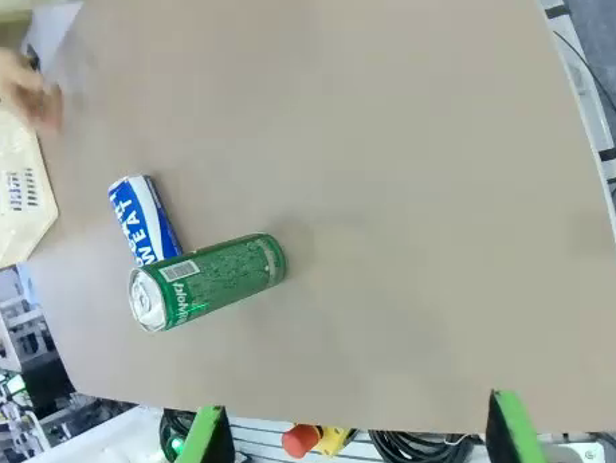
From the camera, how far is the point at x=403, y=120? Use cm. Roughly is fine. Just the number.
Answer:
31
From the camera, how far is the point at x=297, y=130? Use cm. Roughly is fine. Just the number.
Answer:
37
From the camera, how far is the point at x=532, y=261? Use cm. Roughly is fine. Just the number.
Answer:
27
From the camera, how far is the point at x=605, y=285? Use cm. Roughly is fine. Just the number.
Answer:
25
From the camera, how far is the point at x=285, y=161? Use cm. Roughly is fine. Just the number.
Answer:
39
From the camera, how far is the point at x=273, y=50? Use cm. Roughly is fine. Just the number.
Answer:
36
